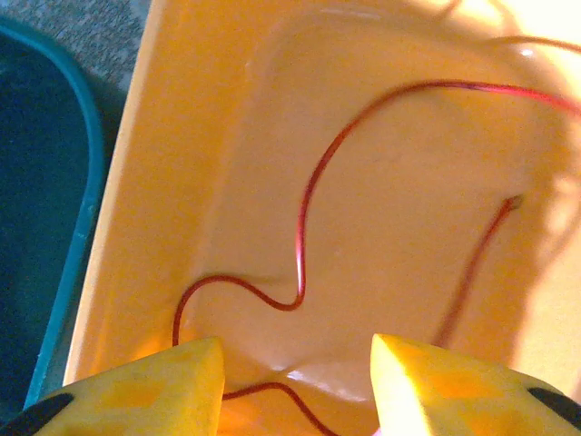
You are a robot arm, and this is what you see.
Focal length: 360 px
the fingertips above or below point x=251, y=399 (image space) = Above.
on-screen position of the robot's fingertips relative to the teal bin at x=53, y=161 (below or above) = Below.
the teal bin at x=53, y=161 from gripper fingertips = 7.6in.
